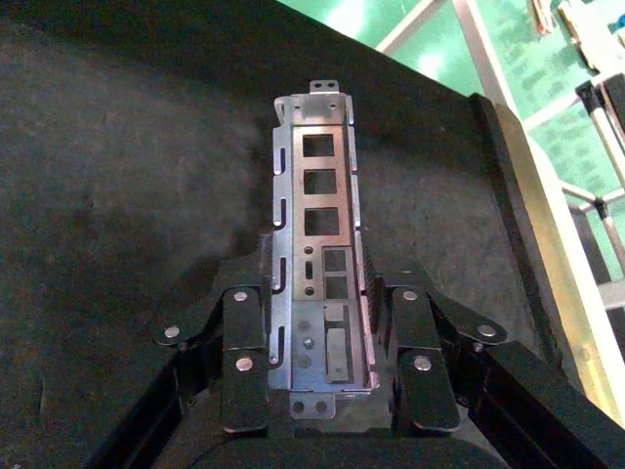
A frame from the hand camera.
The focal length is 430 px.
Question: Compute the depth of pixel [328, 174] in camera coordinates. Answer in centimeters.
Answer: ~18.2 centimeters

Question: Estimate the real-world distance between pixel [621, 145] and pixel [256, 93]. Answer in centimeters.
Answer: ~81.4 centimeters

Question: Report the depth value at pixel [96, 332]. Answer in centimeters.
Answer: ~14.3 centimeters

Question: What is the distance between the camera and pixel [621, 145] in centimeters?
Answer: ~78.5 centimeters

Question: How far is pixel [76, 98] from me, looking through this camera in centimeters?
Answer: ~16.4 centimeters

